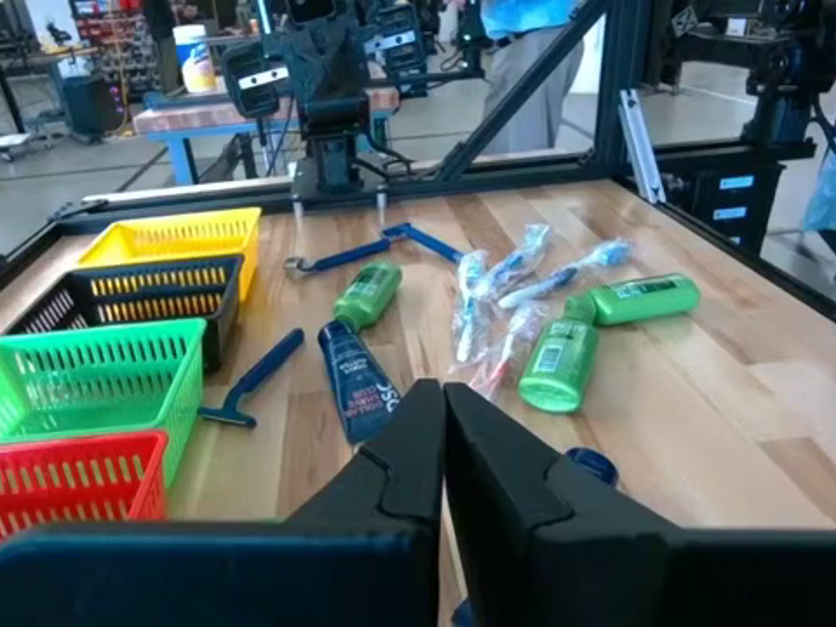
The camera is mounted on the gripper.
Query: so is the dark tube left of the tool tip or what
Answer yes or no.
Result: Yes
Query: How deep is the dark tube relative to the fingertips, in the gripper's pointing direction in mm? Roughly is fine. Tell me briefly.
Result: Something like 248 mm.
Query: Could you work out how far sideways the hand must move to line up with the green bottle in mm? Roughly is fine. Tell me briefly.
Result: Approximately 97 mm right.
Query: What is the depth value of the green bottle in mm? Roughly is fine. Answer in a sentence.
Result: I'd estimate 359 mm.
